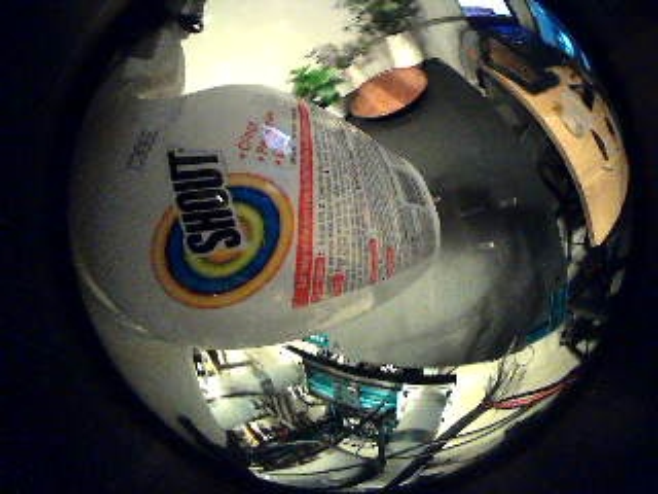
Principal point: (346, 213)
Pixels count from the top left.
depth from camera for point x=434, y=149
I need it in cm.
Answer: 30.6 centimetres.
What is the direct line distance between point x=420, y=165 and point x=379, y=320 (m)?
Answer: It's about 0.333 metres.
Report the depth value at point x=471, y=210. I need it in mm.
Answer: The camera is 232 millimetres from point x=471, y=210.
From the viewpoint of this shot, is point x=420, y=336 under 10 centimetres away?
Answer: no
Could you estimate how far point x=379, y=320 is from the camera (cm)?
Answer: Roughly 25.7 centimetres.
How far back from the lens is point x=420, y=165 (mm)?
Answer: 316 millimetres.
